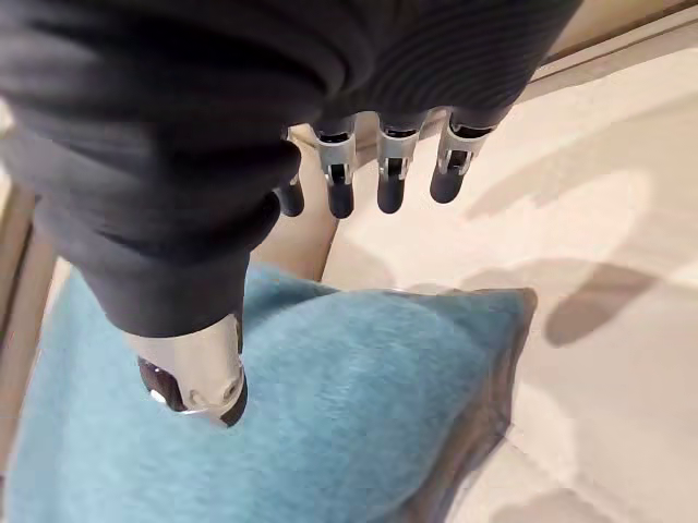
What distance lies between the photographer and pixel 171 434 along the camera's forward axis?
12.3cm

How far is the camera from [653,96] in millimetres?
119

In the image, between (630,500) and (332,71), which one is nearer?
(332,71)

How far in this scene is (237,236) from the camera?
0.210ft

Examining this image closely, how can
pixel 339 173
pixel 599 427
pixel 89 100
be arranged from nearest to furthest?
pixel 89 100 < pixel 599 427 < pixel 339 173

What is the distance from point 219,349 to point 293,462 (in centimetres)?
5.1

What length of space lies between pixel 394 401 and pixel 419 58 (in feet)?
0.354

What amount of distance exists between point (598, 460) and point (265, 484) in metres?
0.110

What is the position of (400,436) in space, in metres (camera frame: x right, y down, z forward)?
(0.023, 0.061, 0.123)

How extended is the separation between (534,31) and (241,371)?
0.110m

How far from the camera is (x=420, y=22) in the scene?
0.216ft

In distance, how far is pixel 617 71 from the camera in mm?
135

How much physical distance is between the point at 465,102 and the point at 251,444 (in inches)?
4.84

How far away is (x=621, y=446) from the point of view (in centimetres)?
10.2

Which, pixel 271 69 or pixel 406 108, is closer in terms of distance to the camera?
pixel 271 69

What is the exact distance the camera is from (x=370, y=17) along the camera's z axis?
0.203 ft

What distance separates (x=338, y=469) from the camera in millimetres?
111

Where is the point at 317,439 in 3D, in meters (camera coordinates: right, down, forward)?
(-0.008, 0.055, 0.110)

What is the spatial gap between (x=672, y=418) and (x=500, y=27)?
11.5cm

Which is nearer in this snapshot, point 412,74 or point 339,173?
point 412,74

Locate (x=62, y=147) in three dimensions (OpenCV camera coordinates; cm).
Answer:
(-4.0, -1.8, 4.7)

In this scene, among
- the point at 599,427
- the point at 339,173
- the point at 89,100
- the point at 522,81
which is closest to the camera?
the point at 89,100

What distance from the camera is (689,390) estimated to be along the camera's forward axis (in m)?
0.091
